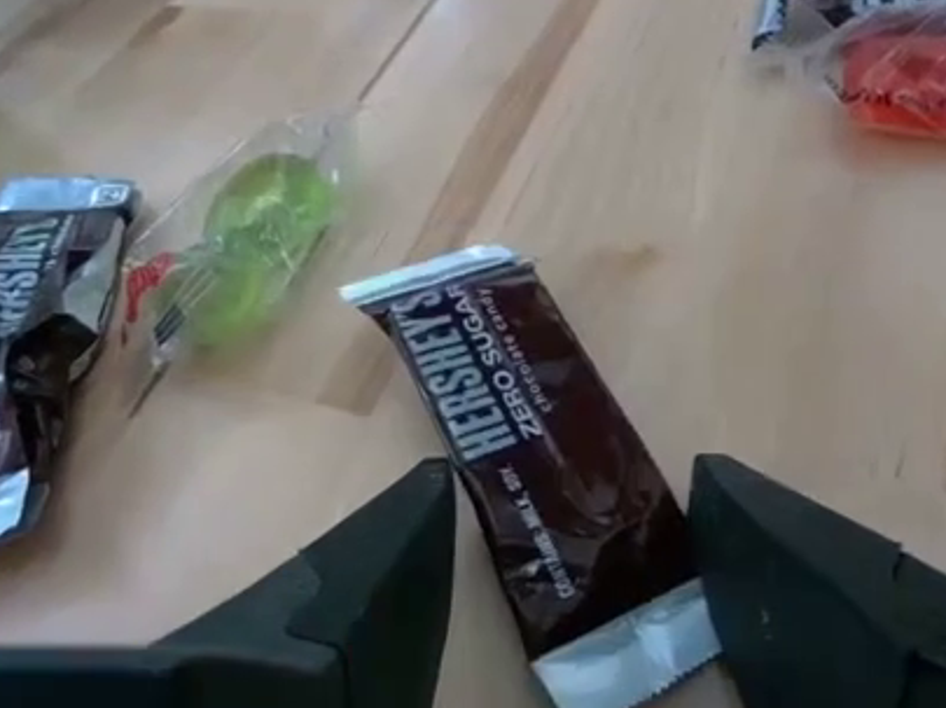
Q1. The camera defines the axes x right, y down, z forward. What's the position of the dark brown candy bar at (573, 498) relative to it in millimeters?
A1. (9, 19, 102)

